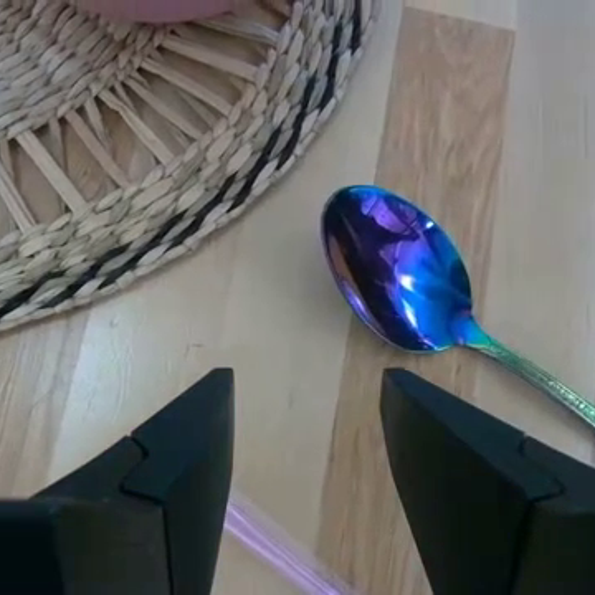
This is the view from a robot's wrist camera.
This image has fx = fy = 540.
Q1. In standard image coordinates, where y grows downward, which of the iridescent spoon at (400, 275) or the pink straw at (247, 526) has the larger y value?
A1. the pink straw

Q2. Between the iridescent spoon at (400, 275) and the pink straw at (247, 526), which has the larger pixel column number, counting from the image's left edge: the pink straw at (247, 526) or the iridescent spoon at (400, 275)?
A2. the iridescent spoon

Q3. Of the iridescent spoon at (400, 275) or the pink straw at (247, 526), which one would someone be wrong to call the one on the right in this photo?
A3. the pink straw

